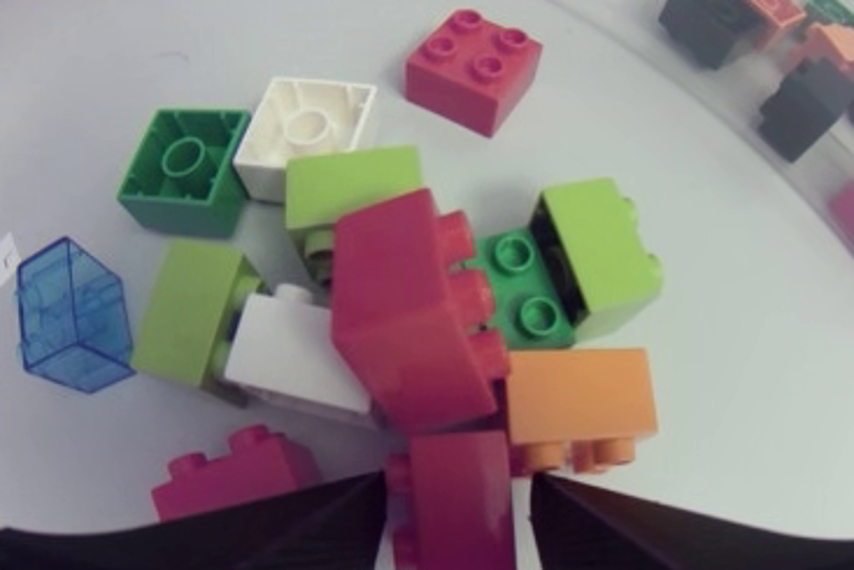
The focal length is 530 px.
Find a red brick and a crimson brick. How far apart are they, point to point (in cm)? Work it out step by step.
Red brick: pixel (468, 66), depth ~ 14.1 cm
Crimson brick: pixel (459, 513), depth ~ 9.4 cm
Gap in the image plane ~ 11.3 cm
Depth gap = 14.1 - 9.4 = 4.7 cm
Distance = sqrt(gap in the image plane**2 + depth gap**2) = sqrt(11.3**2 + 4.7**2) = 12.2 cm
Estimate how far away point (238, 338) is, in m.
0.102
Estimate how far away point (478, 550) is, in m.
0.093
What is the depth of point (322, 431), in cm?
12.9
